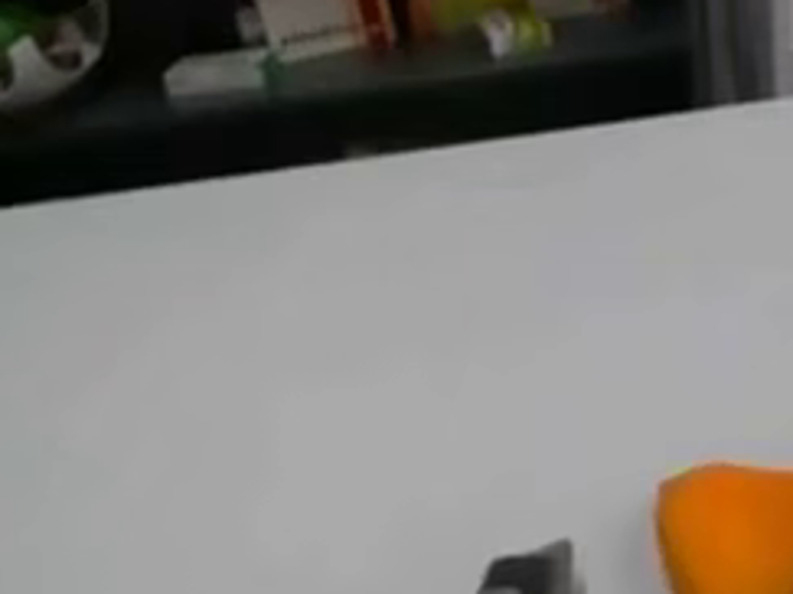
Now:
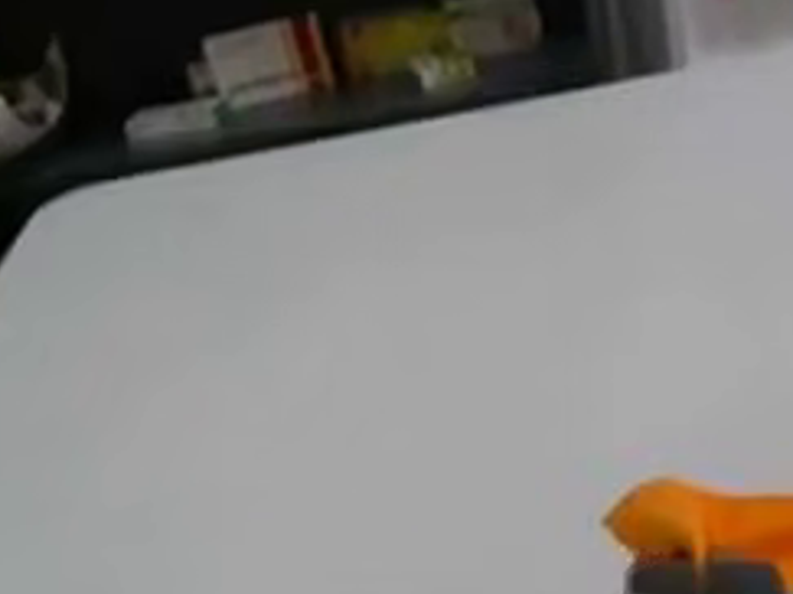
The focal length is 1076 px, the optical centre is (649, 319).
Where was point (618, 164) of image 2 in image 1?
[705, 249]
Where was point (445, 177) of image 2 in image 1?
[443, 246]
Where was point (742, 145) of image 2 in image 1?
out of view
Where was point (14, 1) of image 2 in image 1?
out of view
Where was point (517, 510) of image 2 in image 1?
out of view
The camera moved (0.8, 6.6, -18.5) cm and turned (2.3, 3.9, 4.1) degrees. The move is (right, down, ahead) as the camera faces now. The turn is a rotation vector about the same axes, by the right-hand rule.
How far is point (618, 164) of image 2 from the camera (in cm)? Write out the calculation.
Same point in image 1: (705, 249)
Lens distortion: small
Corrected for the turn = (705, 249) rotated by (-2.3, -3.9, -4.1) degrees = (628, 291)
Parallax in y = 291 − 164 = 127 px
Pixels from centre = 291 − 319 = -28 px
Depth = (focal length × move down − pixels from centre × move ahead) ÷ parallax = (1076 × 6.6 − (-28) × (-18.5)) ÷ 127 = (7101.6 − 518) ÷ 127 = 6583.6 ÷ 127 = 51.8 cm
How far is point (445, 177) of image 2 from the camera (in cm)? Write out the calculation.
Same point in image 1: (443, 246)
Lens distortion: small
Corrected for the turn = (443, 246) rotated by (-2.3, -3.9, -4.1) degrees = (363, 306)
Parallax in y = 306 − 177 = 129 px
Pixels from centre = 306 − 319 = -13 px
Depth = (focal length × move down − pixels from centre × move ahead) ÷ parallax = (1076 × 6.6 − (-13) × (-18.5)) ÷ 129 = (7101.6 − 240.5) ÷ 129 = 6861.1 ÷ 129 = 53.2 cm
